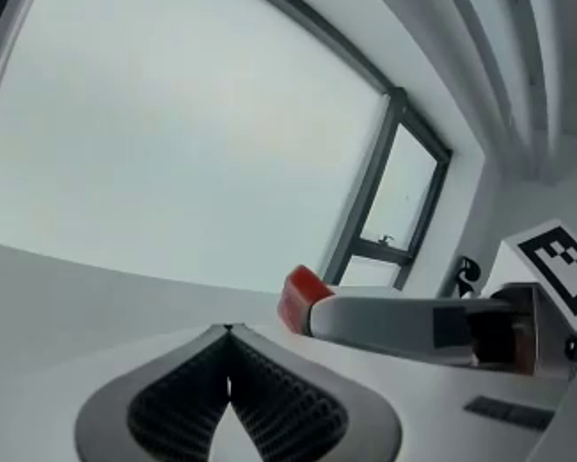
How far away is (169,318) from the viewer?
1.429 feet

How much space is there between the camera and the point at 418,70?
1067mm

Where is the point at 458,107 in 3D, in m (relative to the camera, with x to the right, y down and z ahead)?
(0.929, -0.611, 1.262)

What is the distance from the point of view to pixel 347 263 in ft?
4.810

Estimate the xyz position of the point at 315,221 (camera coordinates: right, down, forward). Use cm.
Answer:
(13.1, -4.6, 132.6)

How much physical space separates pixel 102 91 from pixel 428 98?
1515 millimetres

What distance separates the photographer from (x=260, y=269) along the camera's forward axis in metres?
1.222

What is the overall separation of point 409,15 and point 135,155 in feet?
3.694

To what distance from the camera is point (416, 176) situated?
69.88 inches

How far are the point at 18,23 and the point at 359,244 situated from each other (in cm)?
175.4

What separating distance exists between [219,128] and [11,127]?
67.8cm

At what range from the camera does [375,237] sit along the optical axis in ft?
5.508

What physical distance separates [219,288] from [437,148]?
1.803m

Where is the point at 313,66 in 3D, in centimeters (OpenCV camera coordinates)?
(13.0, -68.6, 101.8)

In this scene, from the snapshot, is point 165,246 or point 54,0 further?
point 165,246

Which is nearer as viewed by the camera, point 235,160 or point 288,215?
point 235,160

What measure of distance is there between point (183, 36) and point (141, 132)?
0.353 m

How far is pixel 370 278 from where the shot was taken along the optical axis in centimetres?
182.3

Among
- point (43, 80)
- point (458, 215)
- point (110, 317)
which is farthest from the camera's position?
point (458, 215)

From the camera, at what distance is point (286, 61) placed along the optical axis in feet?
3.070

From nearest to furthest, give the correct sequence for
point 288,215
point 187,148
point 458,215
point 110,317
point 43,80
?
1. point 110,317
2. point 43,80
3. point 187,148
4. point 288,215
5. point 458,215

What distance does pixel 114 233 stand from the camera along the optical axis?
771mm

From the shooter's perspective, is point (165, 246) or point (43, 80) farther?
point (165, 246)
